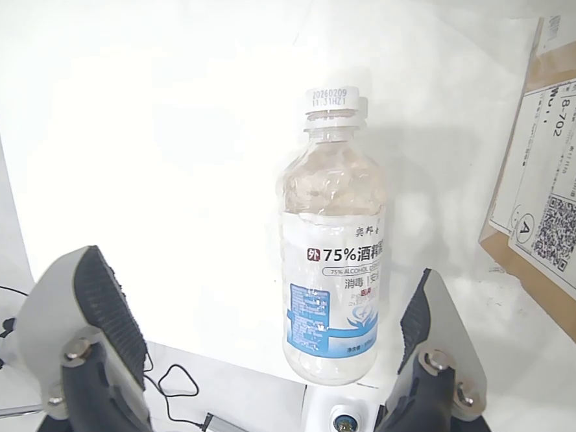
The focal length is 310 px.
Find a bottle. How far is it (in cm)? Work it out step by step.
Pixel: (332, 229)
Edges: (333, 88), (333, 384)
Size in the image = 384 - 88 = 296 px
Physical size ≈ 17.2 cm
Depth = focal length × physical size / size in the image = 310 × 17.2 / 296 = 18.0 cm
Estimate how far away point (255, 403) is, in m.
1.12
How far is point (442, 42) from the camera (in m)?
0.17
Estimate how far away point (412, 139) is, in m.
0.19
